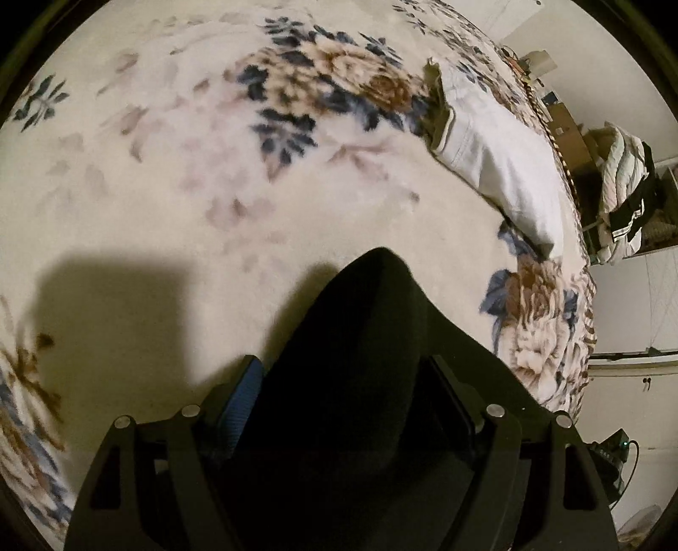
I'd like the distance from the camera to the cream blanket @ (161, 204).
Approx. 9.7 cm.

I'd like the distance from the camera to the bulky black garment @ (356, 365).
Approx. 9.8 cm.

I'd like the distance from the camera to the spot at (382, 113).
Approx. 16.0 cm.

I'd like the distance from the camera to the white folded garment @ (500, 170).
Approx. 17.6 cm.

